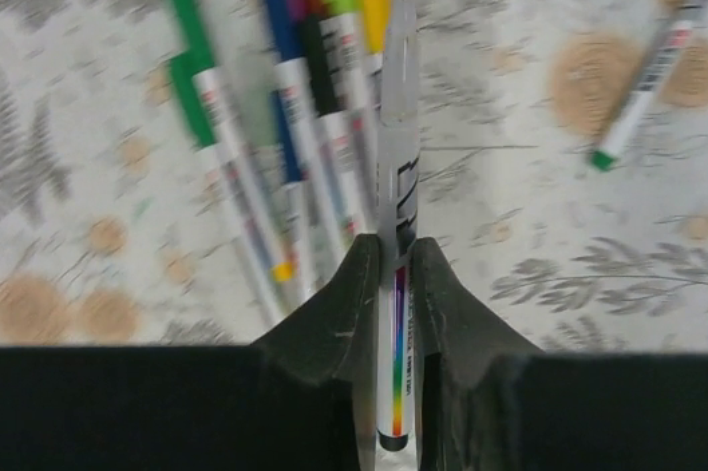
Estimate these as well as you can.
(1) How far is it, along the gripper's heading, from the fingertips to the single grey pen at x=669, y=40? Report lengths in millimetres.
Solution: 119 millimeters
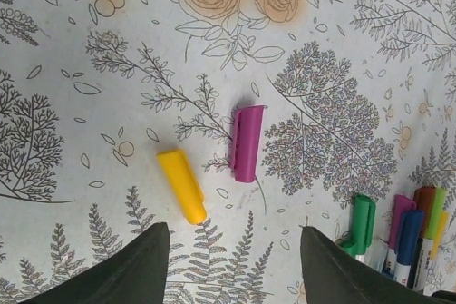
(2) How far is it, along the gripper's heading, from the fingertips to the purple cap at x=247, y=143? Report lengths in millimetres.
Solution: 68 millimeters
